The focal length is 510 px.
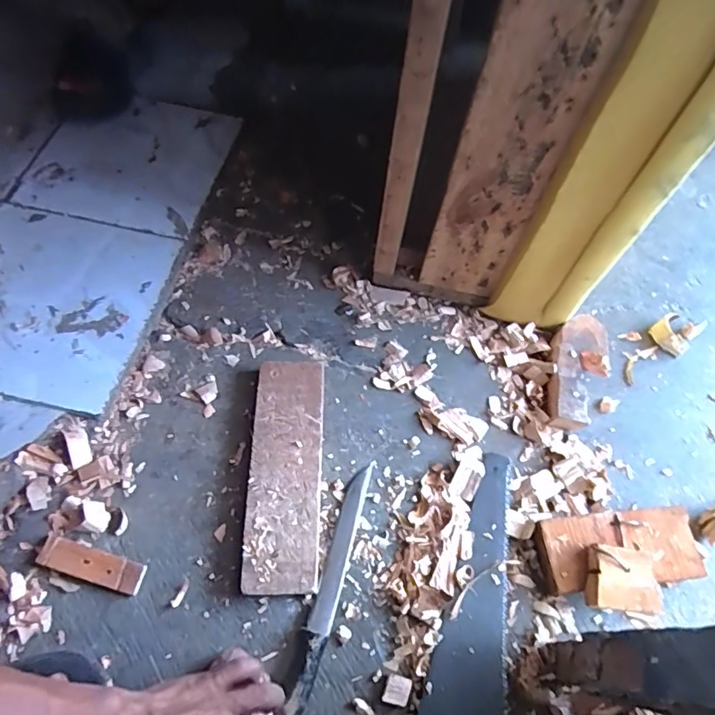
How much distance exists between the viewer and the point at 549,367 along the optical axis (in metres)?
0.68

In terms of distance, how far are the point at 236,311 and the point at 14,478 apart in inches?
13.14

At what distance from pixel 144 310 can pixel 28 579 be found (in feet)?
1.13

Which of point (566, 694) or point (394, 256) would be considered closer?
point (566, 694)

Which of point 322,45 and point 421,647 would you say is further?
point 322,45

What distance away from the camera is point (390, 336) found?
714 mm

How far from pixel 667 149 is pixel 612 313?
330mm

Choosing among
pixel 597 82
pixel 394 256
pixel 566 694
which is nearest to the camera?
pixel 597 82

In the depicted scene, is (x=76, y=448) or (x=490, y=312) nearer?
(x=76, y=448)

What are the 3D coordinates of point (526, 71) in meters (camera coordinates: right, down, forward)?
(0.149, -0.251, 0.445)

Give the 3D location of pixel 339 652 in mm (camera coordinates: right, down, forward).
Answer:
(-19, 307, 527)

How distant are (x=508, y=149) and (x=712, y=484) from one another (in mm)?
493

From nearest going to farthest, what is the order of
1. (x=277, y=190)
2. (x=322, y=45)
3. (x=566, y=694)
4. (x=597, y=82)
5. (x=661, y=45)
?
(x=661, y=45) < (x=597, y=82) < (x=566, y=694) < (x=277, y=190) < (x=322, y=45)

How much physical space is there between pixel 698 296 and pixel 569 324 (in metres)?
0.26

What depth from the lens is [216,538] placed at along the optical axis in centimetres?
57.4

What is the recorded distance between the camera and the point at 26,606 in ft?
1.73

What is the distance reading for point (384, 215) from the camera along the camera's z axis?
63.2cm

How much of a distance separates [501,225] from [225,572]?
0.51 metres

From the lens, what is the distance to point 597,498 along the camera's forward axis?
0.61 meters

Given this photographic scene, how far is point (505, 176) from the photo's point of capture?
54.8cm

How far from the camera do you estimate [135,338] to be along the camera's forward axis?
2.221 ft

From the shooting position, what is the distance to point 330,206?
0.82 m

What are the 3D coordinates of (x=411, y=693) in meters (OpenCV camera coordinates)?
(0.054, 0.337, 0.508)
